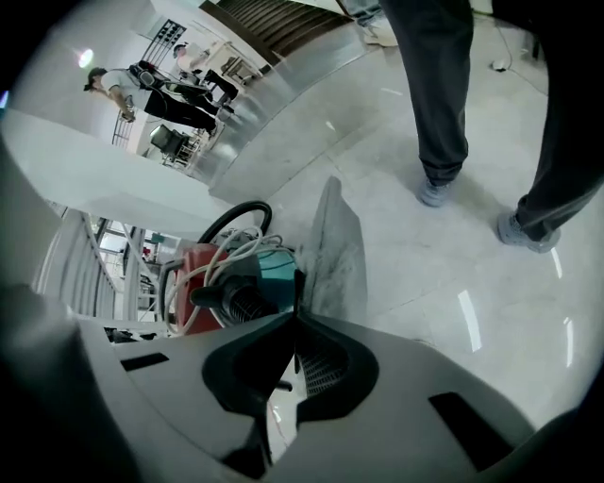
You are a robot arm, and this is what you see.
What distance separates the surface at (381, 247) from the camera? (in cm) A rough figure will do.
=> 42cm
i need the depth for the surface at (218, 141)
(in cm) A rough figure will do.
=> 106cm
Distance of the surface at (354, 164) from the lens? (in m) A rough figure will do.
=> 0.53m
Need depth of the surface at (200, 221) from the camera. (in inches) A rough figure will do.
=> 24in
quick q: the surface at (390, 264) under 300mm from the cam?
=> No
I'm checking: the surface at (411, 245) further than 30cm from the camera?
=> Yes
